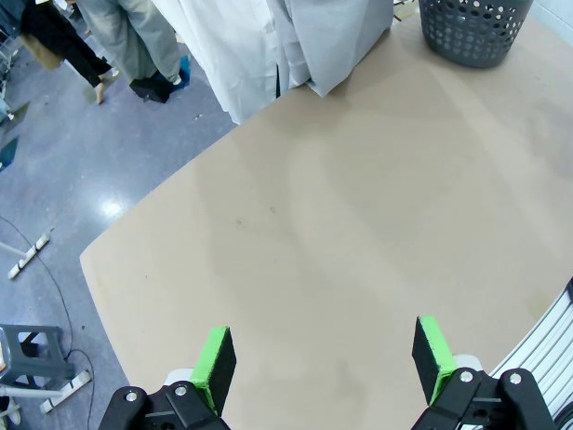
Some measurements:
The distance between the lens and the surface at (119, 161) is 185.4cm.
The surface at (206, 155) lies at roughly 60.2cm from the camera.
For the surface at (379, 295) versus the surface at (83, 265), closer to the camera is the surface at (379, 295).
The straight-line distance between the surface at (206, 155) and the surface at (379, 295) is 38.6cm.
